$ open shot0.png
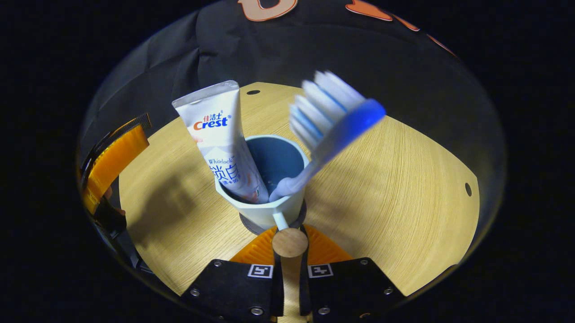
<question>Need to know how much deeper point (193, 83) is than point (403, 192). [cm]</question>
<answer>34.4 cm</answer>
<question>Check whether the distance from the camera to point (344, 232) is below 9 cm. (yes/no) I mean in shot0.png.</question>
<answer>No</answer>
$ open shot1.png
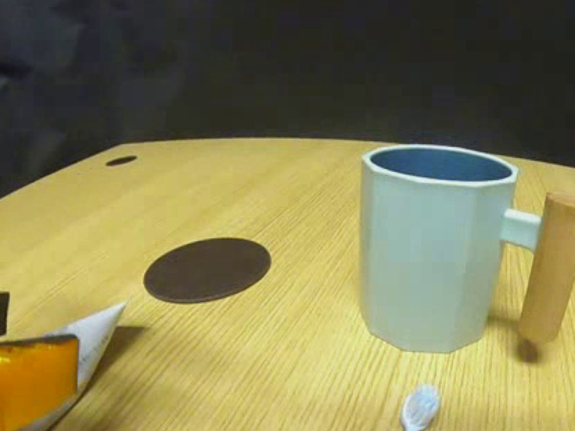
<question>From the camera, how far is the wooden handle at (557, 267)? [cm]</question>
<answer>18.1 cm</answer>
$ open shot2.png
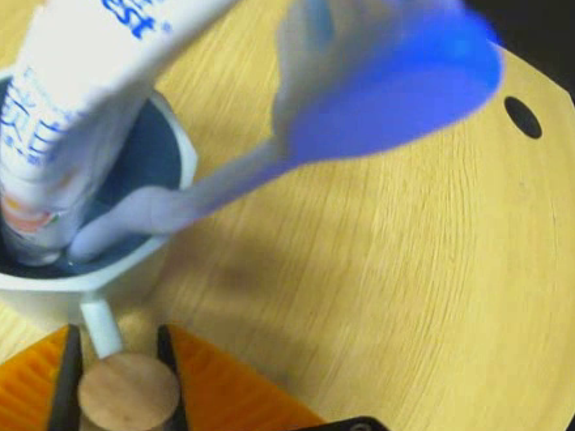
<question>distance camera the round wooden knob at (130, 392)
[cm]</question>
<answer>10.0 cm</answer>
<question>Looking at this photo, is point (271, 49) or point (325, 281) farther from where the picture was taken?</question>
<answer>Point (271, 49)</answer>
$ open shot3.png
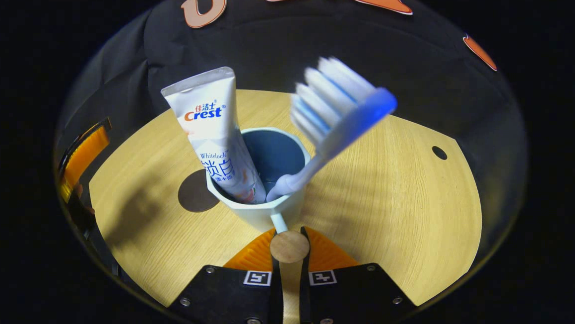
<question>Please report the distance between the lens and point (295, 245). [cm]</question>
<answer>9.3 cm</answer>
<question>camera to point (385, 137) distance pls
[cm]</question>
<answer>35.1 cm</answer>
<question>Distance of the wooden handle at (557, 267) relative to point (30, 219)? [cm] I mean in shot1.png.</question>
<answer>60.5 cm</answer>
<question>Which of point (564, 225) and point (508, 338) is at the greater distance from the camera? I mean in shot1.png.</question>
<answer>Point (508, 338)</answer>
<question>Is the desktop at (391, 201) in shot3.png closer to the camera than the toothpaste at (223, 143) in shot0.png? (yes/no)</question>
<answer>No</answer>
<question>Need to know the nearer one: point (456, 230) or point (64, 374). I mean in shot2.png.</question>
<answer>Point (64, 374)</answer>
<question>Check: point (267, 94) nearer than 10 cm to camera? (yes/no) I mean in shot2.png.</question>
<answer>No</answer>
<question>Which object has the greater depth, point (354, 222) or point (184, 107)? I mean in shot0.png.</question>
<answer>Point (354, 222)</answer>
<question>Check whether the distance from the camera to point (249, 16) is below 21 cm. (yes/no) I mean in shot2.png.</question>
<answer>No</answer>
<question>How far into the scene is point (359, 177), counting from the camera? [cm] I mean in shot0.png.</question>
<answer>25.6 cm</answer>
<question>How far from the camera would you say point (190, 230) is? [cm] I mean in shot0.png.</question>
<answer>19.8 cm</answer>
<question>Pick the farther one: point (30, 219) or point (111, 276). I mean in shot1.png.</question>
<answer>Point (30, 219)</answer>
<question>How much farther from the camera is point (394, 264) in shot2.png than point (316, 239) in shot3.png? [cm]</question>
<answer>16.9 cm</answer>
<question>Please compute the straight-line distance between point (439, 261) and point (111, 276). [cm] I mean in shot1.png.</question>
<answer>27.2 cm</answer>
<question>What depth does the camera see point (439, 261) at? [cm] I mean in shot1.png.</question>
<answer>20.6 cm</answer>
